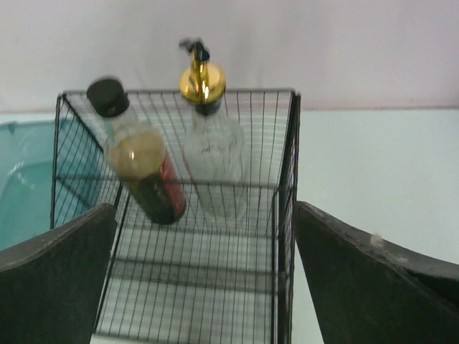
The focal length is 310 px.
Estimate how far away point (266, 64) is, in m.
0.503
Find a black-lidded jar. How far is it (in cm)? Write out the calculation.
Pixel: (138, 157)
Edge pixels: (112, 167), (160, 134)
Size in pixels = √((160 - 112)² + (167 - 134)²) = 58 px
Physical size ≈ 6.0 cm
Distance from the camera = focal length × physical size / size in pixels = 310 × 6.0 / 58 = 32.1 cm
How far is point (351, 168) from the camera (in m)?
0.504
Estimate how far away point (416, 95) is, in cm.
53.2
